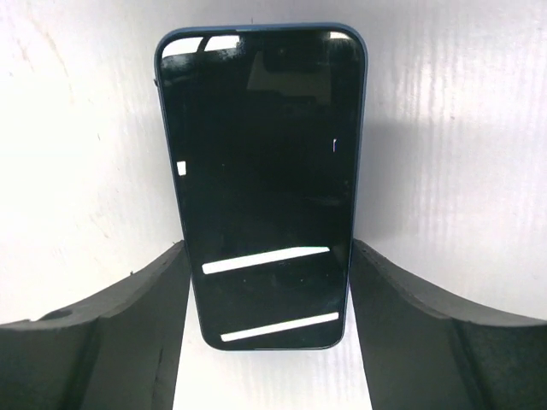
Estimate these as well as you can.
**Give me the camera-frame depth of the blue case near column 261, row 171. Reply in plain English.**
Looking through the camera, the blue case near column 261, row 171 is about 4.8 inches away.

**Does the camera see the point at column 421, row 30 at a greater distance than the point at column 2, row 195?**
No

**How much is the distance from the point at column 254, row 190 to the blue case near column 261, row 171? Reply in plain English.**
The distance from the point at column 254, row 190 to the blue case near column 261, row 171 is 0.3 inches.

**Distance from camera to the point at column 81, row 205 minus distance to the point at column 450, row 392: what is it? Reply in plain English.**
The camera's distance to the point at column 81, row 205 is greater than its distance to the point at column 450, row 392 by 4.3 inches.

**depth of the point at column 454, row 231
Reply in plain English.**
The scene depth at the point at column 454, row 231 is 5.5 inches.

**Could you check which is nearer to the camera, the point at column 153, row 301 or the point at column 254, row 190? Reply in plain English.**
Depth-wise, of the point at column 153, row 301 and the point at column 254, row 190, the nearer is the point at column 153, row 301.

